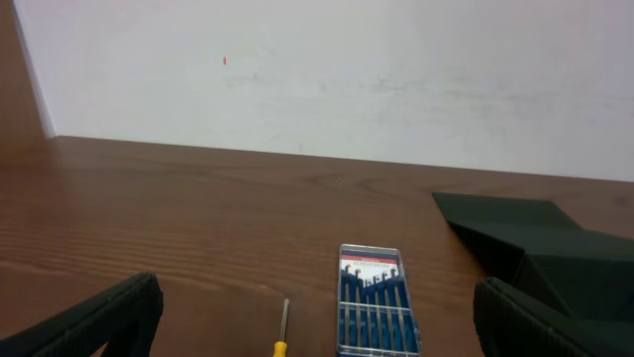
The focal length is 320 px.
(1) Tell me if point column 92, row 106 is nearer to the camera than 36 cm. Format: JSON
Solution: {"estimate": false}
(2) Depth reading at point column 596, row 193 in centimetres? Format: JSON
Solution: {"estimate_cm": 55.5}
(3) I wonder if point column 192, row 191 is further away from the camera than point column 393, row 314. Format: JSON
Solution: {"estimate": true}
